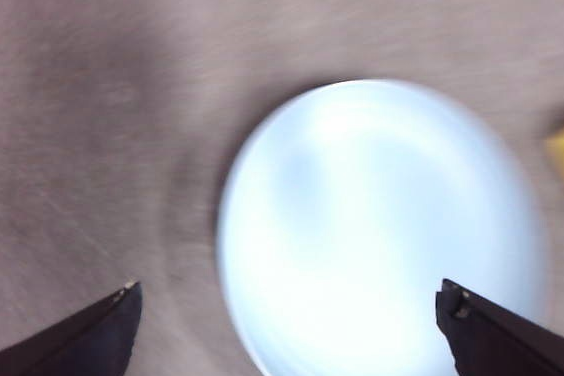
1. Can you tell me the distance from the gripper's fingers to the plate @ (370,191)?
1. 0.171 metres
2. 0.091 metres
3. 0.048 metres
1. 0.171 metres
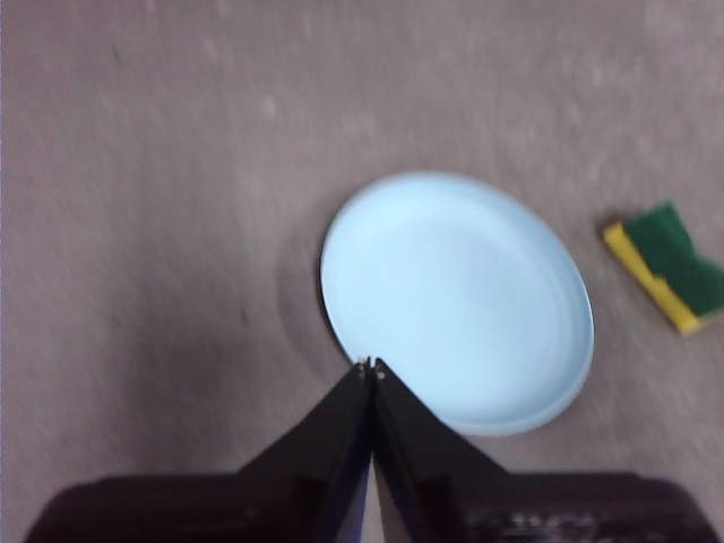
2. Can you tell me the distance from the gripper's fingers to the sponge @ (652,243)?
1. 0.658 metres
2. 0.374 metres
2. 0.374 metres
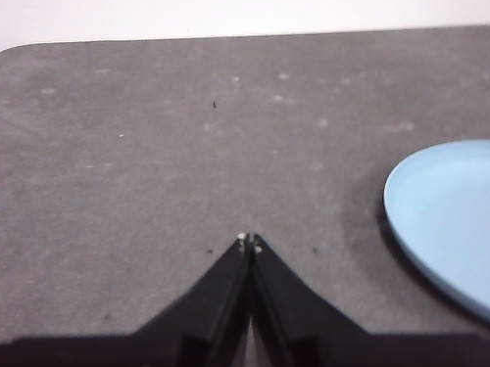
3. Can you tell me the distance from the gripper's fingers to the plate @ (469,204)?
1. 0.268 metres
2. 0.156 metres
1. 0.268 metres
